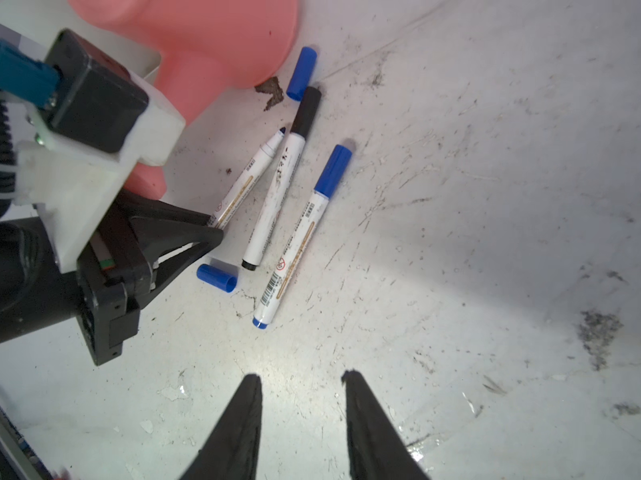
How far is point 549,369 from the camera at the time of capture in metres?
0.153

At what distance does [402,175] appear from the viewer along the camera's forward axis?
0.184m

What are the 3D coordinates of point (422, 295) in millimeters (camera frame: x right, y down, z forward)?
(63, 33, 175)

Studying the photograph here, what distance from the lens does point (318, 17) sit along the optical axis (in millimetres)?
212

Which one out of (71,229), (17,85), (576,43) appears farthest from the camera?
(576,43)

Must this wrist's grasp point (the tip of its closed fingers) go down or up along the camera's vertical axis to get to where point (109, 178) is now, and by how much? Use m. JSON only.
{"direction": "up", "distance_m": 0.073}

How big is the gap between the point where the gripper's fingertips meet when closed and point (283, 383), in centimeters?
12.1

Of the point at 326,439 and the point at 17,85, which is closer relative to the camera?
the point at 17,85

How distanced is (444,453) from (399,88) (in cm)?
21.6

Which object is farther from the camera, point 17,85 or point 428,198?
point 428,198

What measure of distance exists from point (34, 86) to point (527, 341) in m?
0.246

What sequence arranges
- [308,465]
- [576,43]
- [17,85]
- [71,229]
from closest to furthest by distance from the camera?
[17,85]
[71,229]
[576,43]
[308,465]

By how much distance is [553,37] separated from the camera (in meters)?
0.161

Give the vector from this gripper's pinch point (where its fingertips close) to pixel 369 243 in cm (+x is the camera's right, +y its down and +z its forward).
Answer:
(4.2, -4.6, 9.3)

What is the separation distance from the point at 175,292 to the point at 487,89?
0.282m

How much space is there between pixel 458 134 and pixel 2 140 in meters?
0.226

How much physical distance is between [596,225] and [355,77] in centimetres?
16.4

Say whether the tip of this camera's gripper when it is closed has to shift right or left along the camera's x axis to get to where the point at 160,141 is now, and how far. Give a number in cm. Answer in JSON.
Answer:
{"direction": "left", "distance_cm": 6.6}

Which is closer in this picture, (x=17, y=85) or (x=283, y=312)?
(x=17, y=85)

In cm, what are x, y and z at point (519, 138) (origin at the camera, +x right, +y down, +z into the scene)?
(11.4, -5.5, 16.3)

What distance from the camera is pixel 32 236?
122 mm

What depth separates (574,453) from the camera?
148 mm

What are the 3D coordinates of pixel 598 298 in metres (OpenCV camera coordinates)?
(0.139, 0.028, 0.149)

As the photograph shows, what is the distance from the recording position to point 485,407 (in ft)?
0.529

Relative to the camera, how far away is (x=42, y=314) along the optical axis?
0.411 feet

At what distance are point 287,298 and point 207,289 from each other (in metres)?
0.079

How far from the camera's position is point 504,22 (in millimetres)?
169
